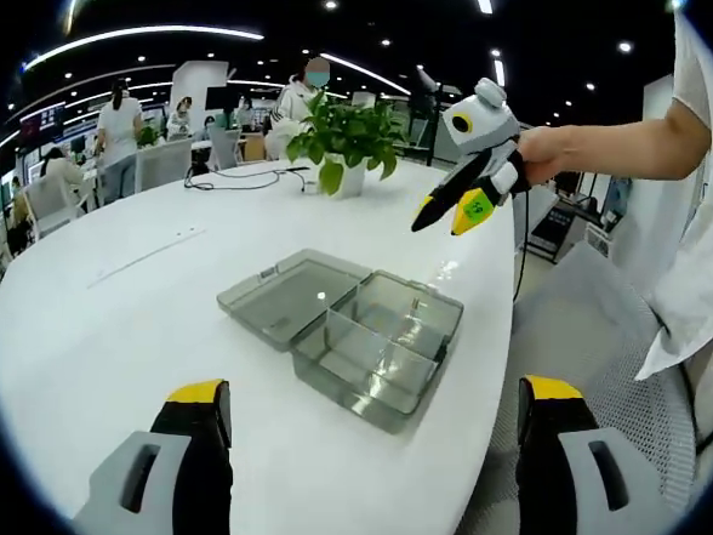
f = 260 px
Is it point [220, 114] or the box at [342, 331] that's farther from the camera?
point [220, 114]

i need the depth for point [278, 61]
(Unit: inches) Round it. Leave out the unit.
146

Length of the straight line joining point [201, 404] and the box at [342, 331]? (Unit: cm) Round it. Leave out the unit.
17

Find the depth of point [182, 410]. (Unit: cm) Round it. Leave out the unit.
6

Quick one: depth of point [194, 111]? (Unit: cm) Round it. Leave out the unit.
266

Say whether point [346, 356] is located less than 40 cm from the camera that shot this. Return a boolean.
True

